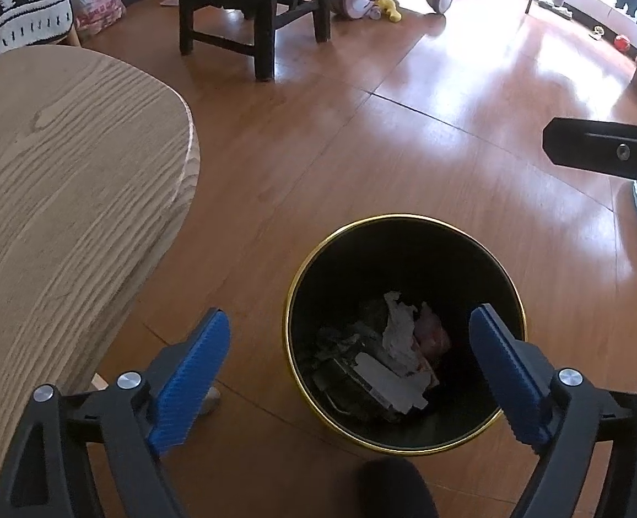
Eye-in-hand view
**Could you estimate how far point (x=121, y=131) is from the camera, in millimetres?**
153

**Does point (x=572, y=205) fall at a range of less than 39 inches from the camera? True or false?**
true

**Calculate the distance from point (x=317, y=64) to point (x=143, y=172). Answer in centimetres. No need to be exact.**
97

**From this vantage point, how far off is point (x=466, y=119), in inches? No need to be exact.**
33

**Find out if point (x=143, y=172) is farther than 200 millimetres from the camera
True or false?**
false

